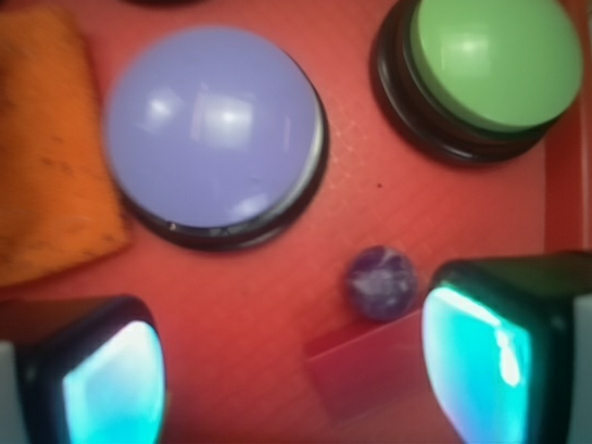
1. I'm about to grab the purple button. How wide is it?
I'd put it at 0.07 m.
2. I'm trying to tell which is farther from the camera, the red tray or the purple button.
The red tray is the more distant one.
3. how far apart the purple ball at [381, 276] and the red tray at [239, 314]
Somewhere around 0.06 m.
